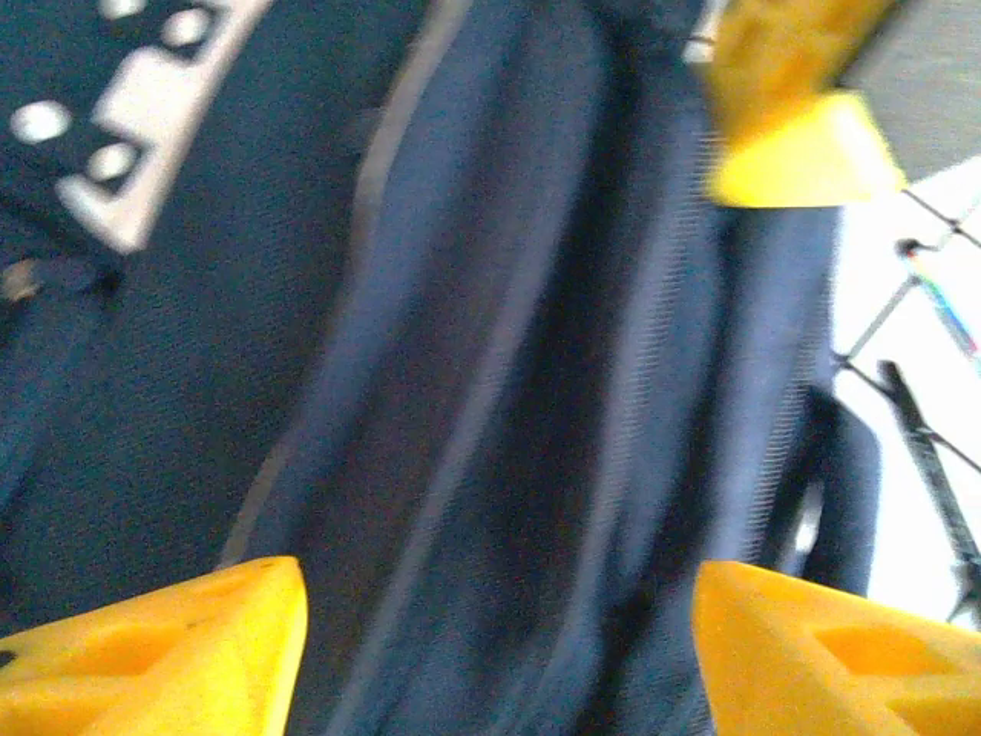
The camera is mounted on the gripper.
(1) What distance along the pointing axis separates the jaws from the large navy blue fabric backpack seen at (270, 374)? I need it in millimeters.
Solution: 109 millimeters
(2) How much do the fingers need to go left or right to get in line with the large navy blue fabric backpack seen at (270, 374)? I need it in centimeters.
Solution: 7.4 centimeters left
